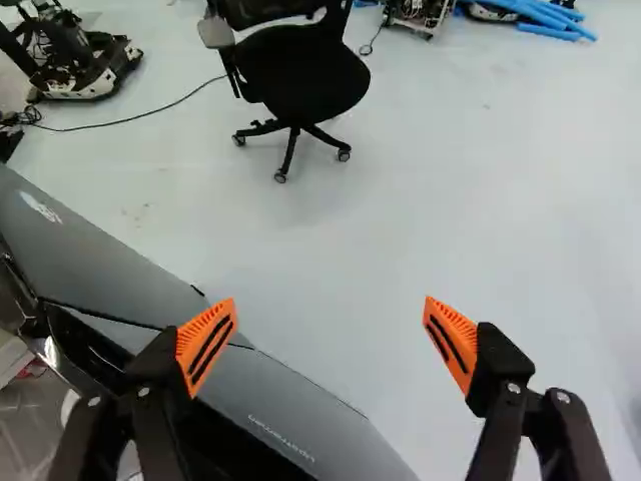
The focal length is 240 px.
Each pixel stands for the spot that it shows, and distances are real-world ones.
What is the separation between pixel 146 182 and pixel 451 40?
2.638 meters

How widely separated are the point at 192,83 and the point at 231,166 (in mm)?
875

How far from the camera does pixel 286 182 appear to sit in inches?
51.02

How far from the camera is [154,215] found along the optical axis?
1183 millimetres

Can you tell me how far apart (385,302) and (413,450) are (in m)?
0.510

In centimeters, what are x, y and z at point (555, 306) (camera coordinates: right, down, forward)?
(99.2, 24.5, 103.4)

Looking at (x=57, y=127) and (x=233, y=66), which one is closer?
(x=233, y=66)

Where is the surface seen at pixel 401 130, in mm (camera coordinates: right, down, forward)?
(450, -753, 1504)

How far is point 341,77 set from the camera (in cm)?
93.0

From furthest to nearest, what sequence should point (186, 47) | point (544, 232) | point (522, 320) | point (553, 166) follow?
point (186, 47) → point (553, 166) → point (544, 232) → point (522, 320)

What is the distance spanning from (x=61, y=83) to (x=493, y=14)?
3560 mm

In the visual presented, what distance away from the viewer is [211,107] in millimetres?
1548

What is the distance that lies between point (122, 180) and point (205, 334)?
1594mm

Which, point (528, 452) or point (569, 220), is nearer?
point (528, 452)

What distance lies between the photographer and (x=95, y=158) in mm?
1334

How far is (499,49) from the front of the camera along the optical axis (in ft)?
6.613

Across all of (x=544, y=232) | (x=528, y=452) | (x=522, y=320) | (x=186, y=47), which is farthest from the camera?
(x=186, y=47)

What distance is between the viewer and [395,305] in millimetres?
1020

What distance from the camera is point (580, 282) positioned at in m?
1.087

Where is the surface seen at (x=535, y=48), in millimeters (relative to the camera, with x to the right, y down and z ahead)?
(1851, -1816, 2066)

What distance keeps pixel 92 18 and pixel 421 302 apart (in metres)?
3.695

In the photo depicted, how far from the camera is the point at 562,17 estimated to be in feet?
7.060
